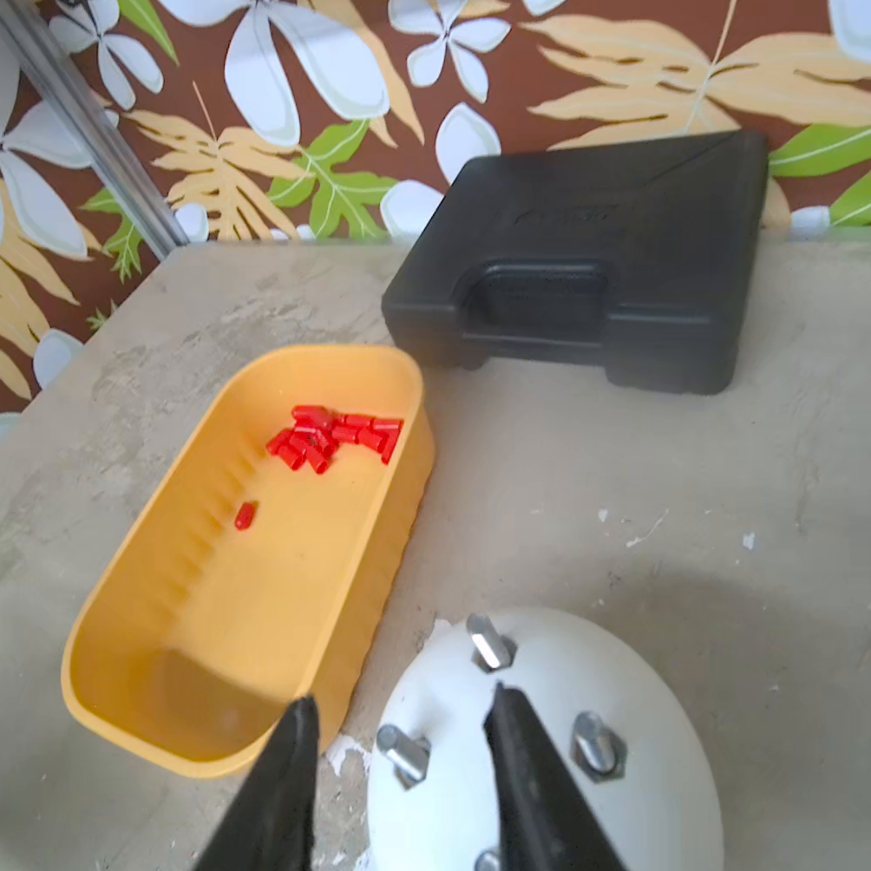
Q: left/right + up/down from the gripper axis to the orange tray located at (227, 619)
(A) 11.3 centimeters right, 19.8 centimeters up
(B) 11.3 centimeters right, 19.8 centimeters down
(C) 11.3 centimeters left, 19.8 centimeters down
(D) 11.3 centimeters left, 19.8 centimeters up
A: (C) 11.3 centimeters left, 19.8 centimeters down
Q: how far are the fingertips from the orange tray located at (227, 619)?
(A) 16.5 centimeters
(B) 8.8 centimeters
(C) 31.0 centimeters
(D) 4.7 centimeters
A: (C) 31.0 centimeters
